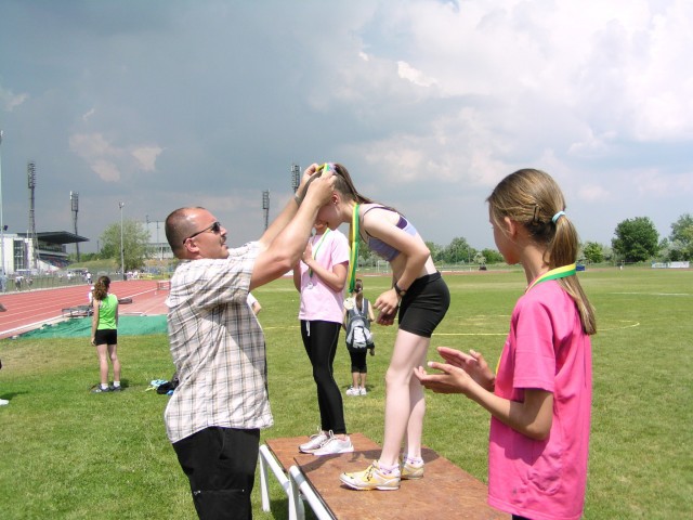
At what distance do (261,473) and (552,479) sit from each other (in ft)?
13.3

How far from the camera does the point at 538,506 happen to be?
2121 millimetres

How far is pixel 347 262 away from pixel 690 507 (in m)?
3.79

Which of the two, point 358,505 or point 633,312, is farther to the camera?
point 633,312

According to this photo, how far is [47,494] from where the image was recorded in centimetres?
584

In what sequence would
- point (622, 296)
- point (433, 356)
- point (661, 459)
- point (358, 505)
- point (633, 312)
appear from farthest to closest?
point (622, 296) > point (633, 312) > point (433, 356) > point (661, 459) > point (358, 505)

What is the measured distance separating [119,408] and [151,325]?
1145 cm

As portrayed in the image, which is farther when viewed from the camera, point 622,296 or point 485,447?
point 622,296

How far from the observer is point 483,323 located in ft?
65.8

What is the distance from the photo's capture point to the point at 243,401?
9.60 ft

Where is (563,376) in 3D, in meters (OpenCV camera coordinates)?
(0.80, 0.43, 2.11)

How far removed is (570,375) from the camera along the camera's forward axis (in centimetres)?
211

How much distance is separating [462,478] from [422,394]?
0.70 metres

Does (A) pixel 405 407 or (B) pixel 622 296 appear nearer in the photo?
(A) pixel 405 407

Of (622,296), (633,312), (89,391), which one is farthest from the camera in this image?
(622,296)

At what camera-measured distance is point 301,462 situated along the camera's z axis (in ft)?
15.2

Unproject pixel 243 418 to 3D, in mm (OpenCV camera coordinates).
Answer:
(-528, 811, 2902)

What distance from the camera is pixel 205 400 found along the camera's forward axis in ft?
9.45

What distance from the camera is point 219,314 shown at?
2926 millimetres

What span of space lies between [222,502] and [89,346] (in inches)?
593

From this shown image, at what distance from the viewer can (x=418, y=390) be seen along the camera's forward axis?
405 centimetres

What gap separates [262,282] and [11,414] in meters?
8.31

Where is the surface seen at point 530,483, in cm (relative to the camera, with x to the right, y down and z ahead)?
(69, 84, 213)
